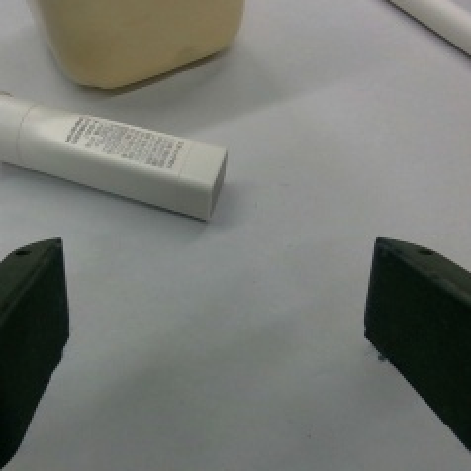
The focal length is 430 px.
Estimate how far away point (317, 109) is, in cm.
17.8
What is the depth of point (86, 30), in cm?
15.3
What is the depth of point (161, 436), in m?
0.12
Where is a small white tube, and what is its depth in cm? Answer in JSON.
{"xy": [99, 151], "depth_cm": 14.3}
